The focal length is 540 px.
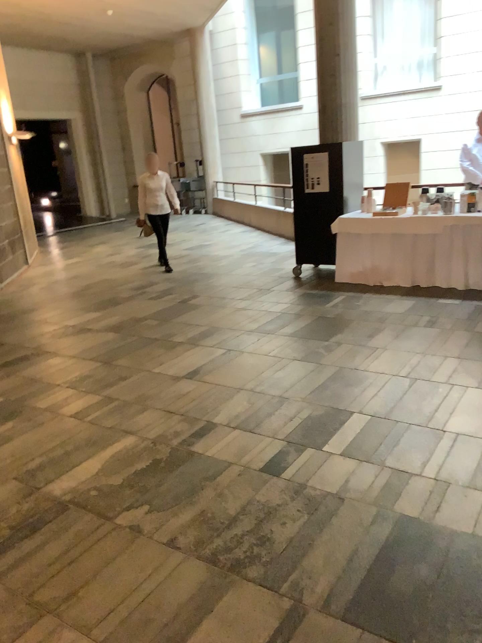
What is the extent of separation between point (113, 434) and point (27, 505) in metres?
0.66

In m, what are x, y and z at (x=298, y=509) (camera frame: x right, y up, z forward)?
(0.24, -0.81, 2.28)

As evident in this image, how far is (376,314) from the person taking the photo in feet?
15.9

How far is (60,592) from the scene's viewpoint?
1940 mm

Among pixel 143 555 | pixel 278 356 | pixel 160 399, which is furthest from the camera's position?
pixel 278 356

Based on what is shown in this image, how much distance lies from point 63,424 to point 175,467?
95cm

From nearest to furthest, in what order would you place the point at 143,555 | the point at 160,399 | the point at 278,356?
the point at 143,555
the point at 160,399
the point at 278,356

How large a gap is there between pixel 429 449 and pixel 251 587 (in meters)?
1.20

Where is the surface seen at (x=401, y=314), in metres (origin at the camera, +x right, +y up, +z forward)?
(1.43, 0.05, 4.81)

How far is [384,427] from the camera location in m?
2.90

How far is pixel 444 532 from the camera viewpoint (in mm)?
2068

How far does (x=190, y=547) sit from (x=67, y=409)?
65.9 inches

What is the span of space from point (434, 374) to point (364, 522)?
1604 mm

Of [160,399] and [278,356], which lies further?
[278,356]

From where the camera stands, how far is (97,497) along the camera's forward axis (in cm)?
248

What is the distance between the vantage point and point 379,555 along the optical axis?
6.50 ft

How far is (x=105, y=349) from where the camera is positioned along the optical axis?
4.55m

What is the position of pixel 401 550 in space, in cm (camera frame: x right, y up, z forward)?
(59, -86, 200)

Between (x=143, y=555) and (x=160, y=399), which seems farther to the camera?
(x=160, y=399)

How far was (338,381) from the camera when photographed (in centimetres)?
351

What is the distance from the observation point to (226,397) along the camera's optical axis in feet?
11.3

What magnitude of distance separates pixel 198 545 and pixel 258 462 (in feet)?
2.09
